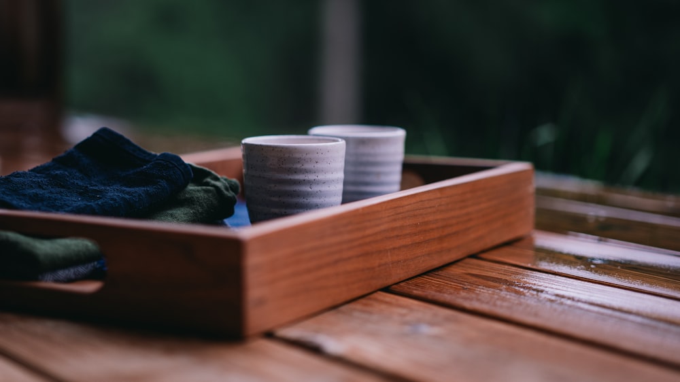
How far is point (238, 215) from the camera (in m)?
1.23
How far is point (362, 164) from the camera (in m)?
1.25
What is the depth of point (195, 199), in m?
1.17
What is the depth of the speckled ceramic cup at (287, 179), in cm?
116.4
